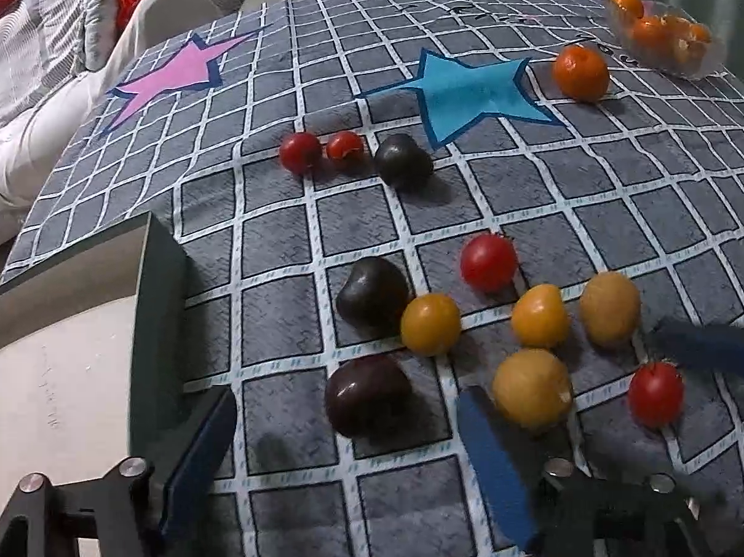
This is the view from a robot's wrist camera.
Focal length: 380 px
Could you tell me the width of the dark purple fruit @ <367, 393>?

27 mm wide.

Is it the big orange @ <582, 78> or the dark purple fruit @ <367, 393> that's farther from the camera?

It would be the big orange.

